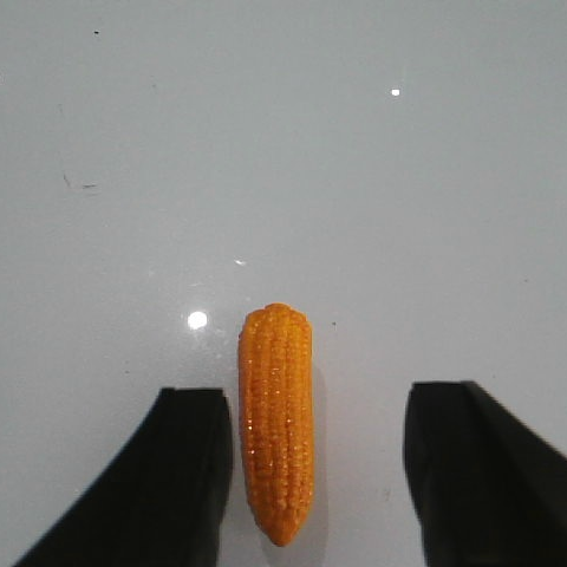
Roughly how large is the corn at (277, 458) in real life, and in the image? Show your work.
Physical size ≈ 13.6 cm
Opposite edges: (274, 304), (279, 545)
Size in pixels = √((279 − 274)² + (545 − 304)²) = 241 px
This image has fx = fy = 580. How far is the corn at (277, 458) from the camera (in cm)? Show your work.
Depth = focal length × physical size / size in pixels = 580 × 13.6 / 241 = 32.7 cm
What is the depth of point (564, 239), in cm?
44.6
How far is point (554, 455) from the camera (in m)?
0.082
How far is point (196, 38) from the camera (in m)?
0.600
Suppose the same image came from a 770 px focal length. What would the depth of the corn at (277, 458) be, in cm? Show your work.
Depth = focal length × physical size / size in pixels = 770 × 13.6 / 241 = 43.5 cm
